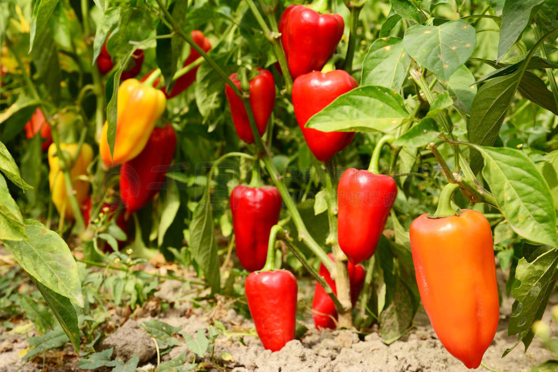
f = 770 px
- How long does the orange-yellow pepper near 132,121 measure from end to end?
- 11.6 cm.
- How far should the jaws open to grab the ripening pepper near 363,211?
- 5.0 cm.
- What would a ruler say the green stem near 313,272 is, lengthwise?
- 9.9 cm.
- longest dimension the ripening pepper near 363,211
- 9.2 cm.
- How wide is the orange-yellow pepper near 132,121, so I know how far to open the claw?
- 5.3 cm.
